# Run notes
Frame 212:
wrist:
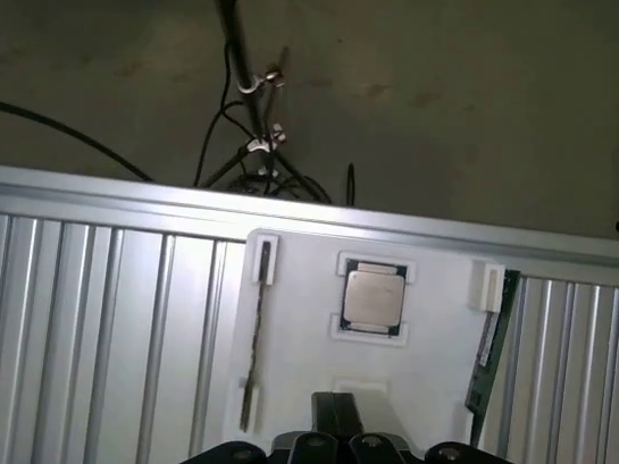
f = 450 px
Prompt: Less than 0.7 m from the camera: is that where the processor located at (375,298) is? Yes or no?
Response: Yes.

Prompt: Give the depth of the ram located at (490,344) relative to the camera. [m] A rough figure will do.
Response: Roughly 0.3 m.

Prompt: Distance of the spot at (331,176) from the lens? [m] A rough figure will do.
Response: Roughly 1.2 m.

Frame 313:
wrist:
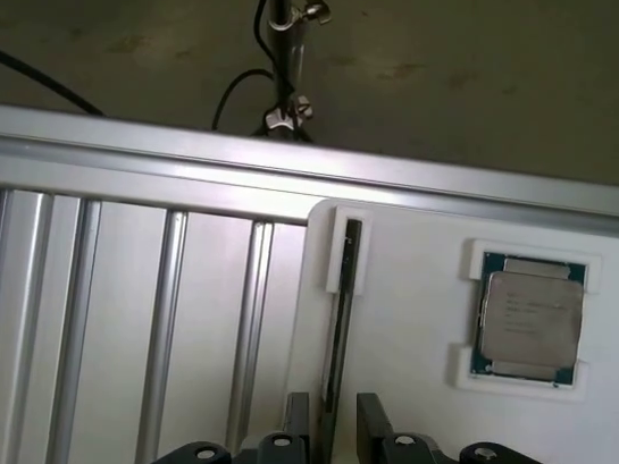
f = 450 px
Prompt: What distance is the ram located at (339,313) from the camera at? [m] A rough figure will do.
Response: Roughly 0.2 m.

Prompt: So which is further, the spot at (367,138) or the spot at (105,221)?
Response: The spot at (367,138).

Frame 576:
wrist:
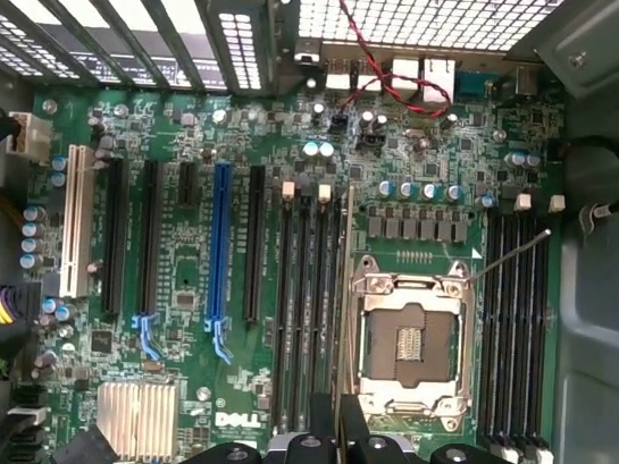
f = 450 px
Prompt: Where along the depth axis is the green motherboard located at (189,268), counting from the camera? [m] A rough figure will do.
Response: Roughly 0.3 m.

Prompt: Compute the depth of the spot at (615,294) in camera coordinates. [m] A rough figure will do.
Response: Roughly 0.2 m.

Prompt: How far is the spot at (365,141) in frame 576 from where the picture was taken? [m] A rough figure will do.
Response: Roughly 0.3 m.

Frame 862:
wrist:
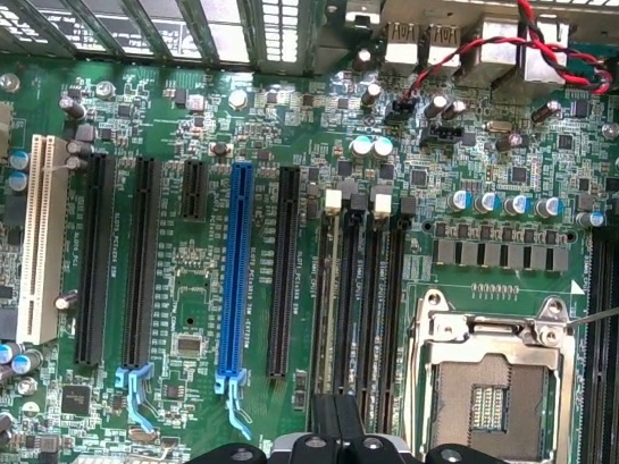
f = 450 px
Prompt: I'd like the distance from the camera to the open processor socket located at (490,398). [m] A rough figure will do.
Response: Roughly 0.2 m.

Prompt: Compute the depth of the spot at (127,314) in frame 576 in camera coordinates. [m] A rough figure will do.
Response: Roughly 0.3 m.

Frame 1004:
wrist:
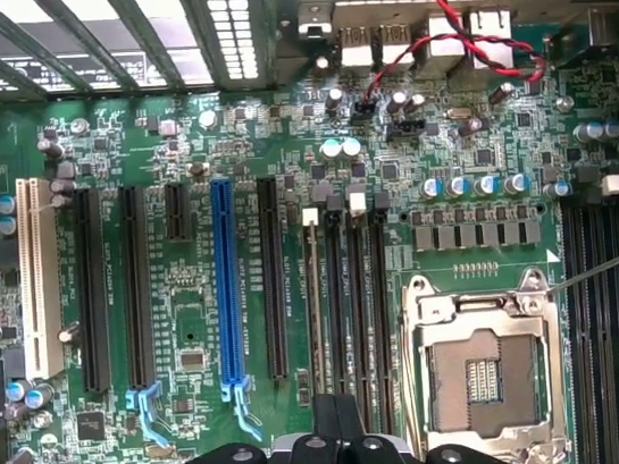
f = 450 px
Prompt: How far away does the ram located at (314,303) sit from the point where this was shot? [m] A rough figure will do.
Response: Roughly 0.2 m.

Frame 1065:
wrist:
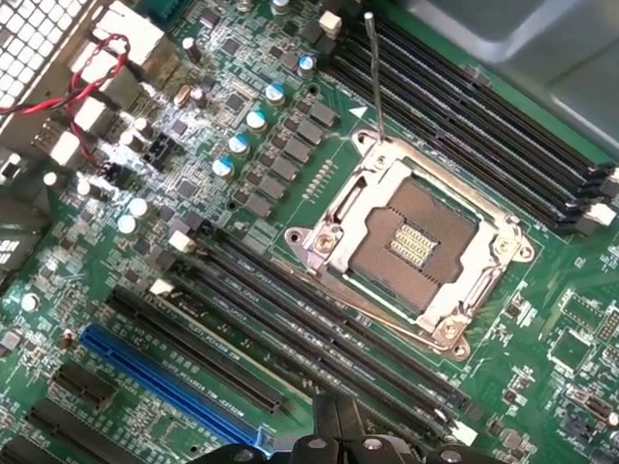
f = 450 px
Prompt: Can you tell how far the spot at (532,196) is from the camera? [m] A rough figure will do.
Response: Roughly 0.2 m.

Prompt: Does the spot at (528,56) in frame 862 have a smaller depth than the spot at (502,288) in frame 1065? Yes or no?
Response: Yes.

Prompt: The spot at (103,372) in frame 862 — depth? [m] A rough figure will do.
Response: Roughly 0.2 m.

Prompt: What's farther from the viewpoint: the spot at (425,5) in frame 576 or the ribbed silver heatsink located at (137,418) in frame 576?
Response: The ribbed silver heatsink located at (137,418) in frame 576.

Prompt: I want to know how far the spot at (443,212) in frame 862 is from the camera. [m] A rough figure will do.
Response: Roughly 0.2 m.

